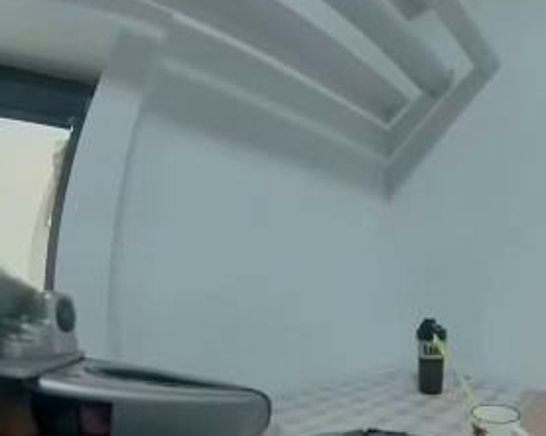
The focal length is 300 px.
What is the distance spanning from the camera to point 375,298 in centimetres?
101.8

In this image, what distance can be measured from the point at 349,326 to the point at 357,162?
24.59 inches

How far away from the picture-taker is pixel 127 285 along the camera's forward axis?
67.1 centimetres

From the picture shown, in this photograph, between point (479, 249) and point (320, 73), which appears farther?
point (320, 73)

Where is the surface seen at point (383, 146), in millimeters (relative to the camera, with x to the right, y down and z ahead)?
(460, -323, 1242)

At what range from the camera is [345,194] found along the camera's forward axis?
106.3 cm

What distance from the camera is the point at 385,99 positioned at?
1221 mm

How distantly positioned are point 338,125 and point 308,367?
876 mm

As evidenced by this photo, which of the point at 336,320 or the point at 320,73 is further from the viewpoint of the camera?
the point at 320,73

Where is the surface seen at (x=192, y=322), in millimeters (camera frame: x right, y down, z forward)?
(-206, 245, 713)

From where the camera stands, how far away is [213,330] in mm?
731

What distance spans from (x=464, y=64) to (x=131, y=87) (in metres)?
1.127

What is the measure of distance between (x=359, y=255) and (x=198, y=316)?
1.942 ft

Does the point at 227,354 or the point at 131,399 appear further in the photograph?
the point at 227,354

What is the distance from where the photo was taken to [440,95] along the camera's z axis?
1.060 meters

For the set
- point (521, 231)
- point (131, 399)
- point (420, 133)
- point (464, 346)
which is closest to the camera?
point (131, 399)

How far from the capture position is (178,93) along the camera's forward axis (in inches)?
33.18

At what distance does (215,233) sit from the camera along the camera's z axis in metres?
0.803

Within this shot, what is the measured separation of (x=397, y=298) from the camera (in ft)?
3.383

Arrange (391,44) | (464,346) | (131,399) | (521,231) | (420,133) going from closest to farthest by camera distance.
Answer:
(131,399)
(521,231)
(464,346)
(391,44)
(420,133)

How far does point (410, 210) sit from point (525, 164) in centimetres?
45.1

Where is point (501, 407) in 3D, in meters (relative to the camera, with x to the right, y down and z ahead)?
(0.343, 0.287, 0.303)

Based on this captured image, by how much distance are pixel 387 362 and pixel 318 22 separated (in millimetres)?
1272
